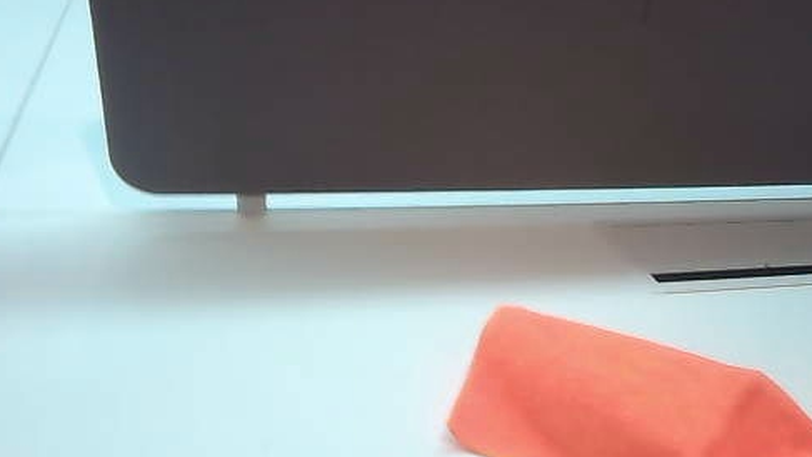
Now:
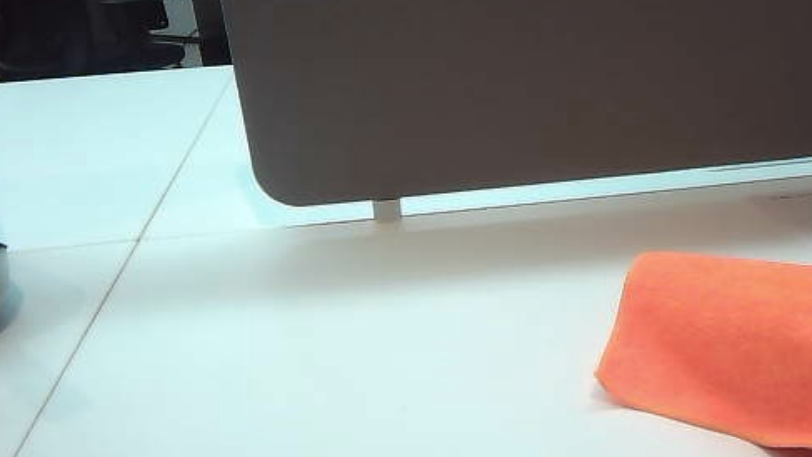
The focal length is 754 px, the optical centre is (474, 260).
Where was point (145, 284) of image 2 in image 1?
out of view
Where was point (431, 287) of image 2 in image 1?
[294, 303]
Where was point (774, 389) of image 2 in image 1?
[597, 455]
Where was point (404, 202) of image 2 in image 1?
[270, 198]
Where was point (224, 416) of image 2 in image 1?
[80, 448]
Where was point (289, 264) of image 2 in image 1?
[145, 261]
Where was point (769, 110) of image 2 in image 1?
[621, 146]
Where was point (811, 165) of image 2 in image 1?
[649, 192]
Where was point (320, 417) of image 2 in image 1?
[182, 454]
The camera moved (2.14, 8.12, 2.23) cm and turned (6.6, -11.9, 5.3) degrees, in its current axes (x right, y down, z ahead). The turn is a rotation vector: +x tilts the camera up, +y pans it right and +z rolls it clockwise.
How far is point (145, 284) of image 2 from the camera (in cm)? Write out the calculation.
In image 1: out of view, so can't triangulate
Depth: about 54.4 cm
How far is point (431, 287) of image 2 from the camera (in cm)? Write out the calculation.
In image 1: (294, 303)
Lens distortion: small
Corrected for the turn = (294, 303) rotated by (-6.6, 11.9, -5.3) degrees = (461, 398)
Parallax in y = 398 - 287 = 111 px
Pixels from centre = 398 - 260 = 138 px
Depth = (focal length * move down - pixels from centre * move ahead) / parallax = (754 * 8.12 - 138 * 2.23) / 111 = (6122.48 - 307.74) / 111 = 5814.74 / 111 = 52.4 cm
